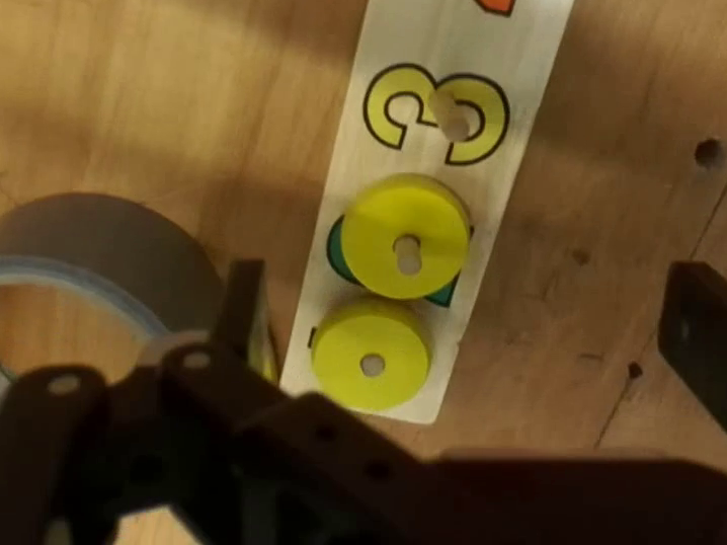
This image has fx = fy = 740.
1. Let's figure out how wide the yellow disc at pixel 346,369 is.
0.037 m.
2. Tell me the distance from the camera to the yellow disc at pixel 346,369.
0.231 m.
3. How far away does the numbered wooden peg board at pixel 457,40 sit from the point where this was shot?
0.213 m.
